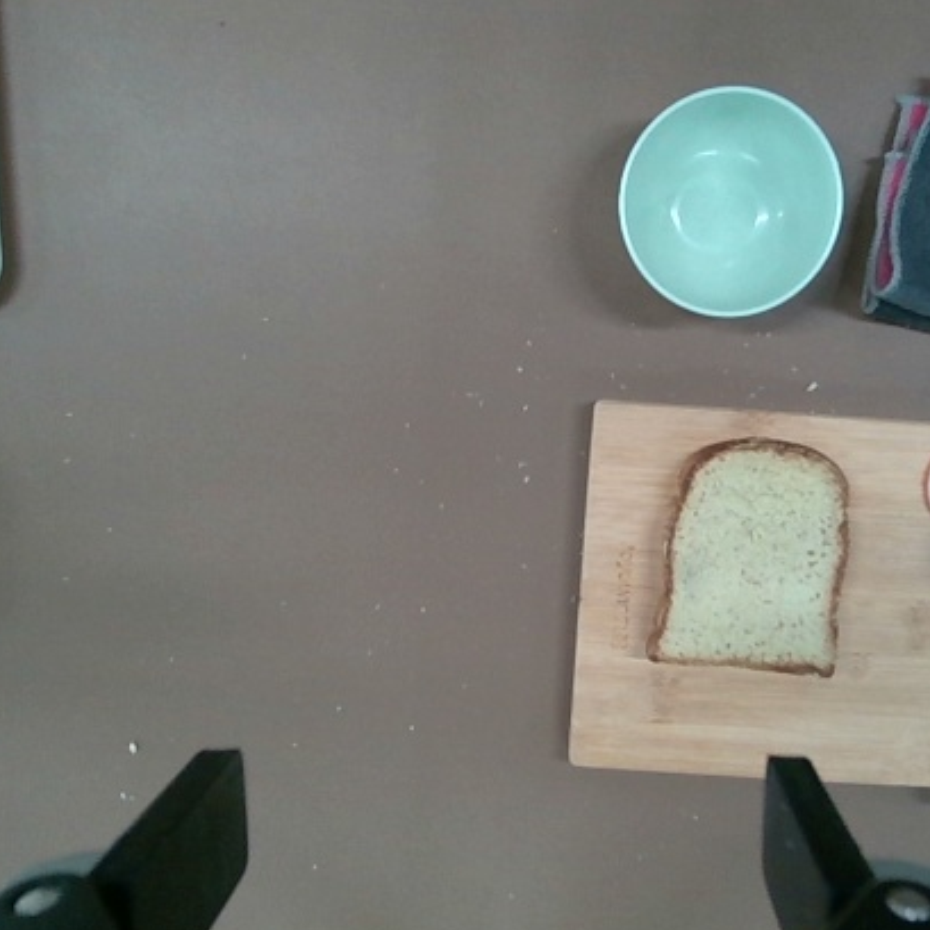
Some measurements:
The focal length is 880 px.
Query: If you pull the pale green bowl near (731, 203) toward the centre of the photo, on which side of it are you, left or right?
Result: left
Query: Turn this picture through a half turn: is the pale green bowl near (731, 203) then on the left or right of it?
Result: left
